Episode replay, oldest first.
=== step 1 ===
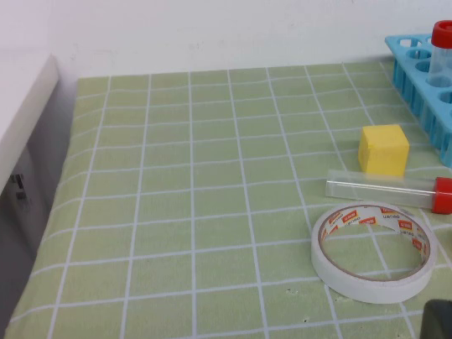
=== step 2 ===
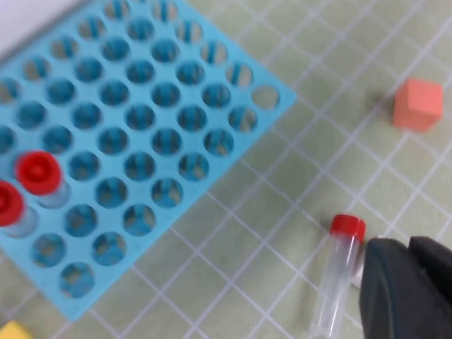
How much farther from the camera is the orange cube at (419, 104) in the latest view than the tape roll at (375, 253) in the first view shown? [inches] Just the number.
3.9
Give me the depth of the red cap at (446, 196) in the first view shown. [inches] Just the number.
16.6
